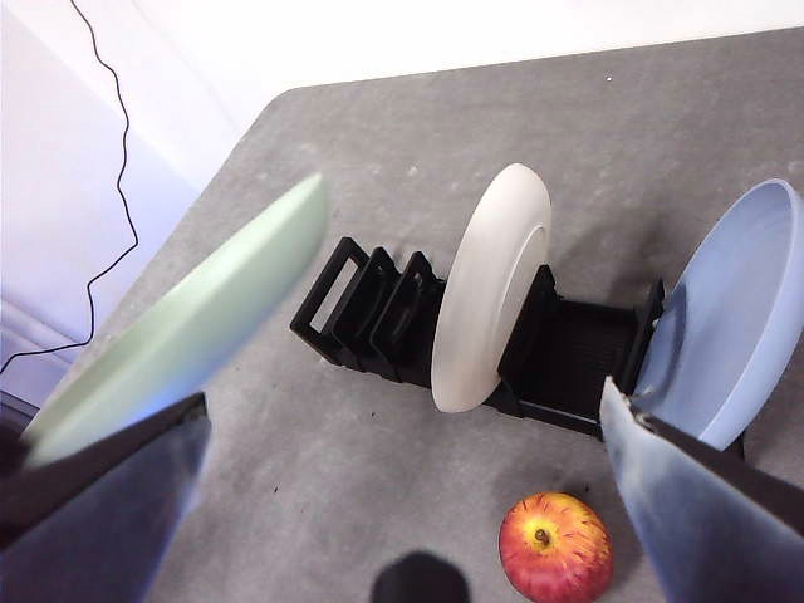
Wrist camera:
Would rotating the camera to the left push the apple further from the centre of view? yes
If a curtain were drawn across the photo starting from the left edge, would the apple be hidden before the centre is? no
